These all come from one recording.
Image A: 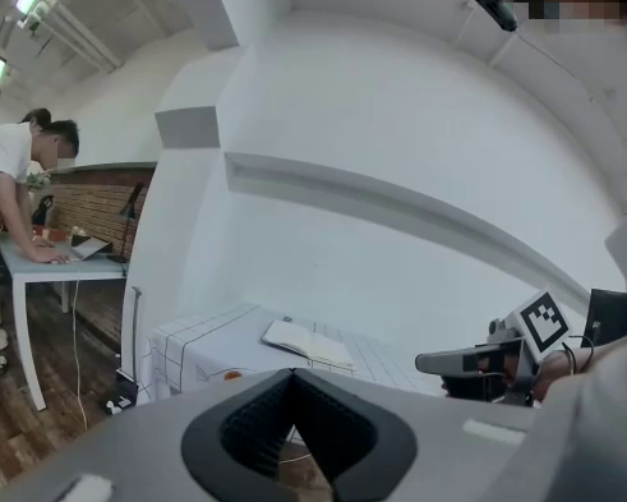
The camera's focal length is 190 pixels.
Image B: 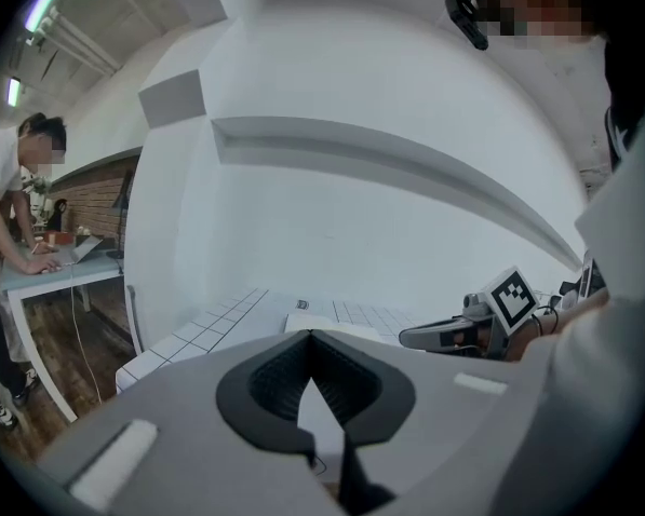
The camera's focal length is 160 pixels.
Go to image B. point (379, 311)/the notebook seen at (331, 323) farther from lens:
Point (379, 311).
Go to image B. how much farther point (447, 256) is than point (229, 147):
4.7 inches.
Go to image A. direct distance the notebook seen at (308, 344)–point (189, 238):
28.1 inches.
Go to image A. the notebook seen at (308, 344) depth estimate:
23.0 inches.
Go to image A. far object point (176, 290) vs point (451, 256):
Point (451, 256).
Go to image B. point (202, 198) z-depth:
22.9 inches.
